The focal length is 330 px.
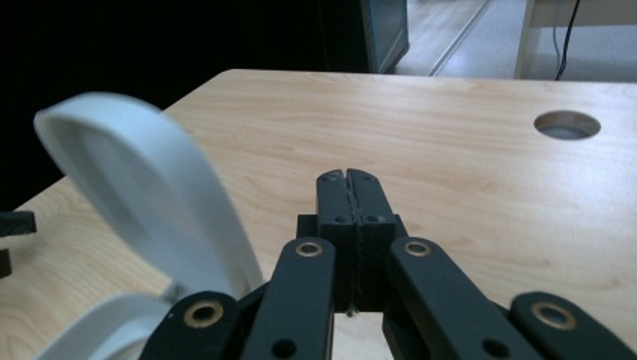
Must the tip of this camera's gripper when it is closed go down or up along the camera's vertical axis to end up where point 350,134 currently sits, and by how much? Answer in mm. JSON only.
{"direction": "up", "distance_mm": 57}

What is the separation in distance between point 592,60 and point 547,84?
1415 mm

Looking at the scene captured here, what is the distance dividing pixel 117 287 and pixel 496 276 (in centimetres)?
29.2

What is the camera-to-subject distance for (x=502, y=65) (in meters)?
1.665

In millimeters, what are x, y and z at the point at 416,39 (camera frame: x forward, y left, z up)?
(2173, -661, 936)

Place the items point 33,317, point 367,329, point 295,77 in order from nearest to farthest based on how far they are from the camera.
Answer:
point 367,329 < point 33,317 < point 295,77

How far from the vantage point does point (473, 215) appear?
0.807 feet

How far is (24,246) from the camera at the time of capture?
34.9 centimetres

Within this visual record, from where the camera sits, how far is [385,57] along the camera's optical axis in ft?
5.559

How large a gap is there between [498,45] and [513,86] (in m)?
1.813

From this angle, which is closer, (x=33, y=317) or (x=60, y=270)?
(x=33, y=317)

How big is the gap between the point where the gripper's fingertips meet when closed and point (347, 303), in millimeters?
38

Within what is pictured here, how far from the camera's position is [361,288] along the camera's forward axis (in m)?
0.082

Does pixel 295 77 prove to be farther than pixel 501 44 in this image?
No

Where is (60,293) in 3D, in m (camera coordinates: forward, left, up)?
(0.285, 0.226, -0.100)

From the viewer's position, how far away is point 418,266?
6.5cm

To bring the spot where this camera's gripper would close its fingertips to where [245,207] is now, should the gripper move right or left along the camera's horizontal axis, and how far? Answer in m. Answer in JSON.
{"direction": "left", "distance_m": 0.078}

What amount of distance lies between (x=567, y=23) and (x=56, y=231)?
1.466 meters

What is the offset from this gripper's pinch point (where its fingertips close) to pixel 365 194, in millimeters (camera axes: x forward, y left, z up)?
(-19, -5, 2)

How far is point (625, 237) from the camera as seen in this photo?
206 millimetres

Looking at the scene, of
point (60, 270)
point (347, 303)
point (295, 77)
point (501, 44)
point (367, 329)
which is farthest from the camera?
point (501, 44)

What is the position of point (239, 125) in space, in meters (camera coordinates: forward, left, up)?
(0.444, 0.106, 0.074)

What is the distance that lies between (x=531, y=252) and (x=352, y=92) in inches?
11.69

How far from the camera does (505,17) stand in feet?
6.974

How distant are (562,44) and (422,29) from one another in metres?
1.195

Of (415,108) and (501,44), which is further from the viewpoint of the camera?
(501,44)

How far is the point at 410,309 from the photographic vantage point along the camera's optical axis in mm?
62
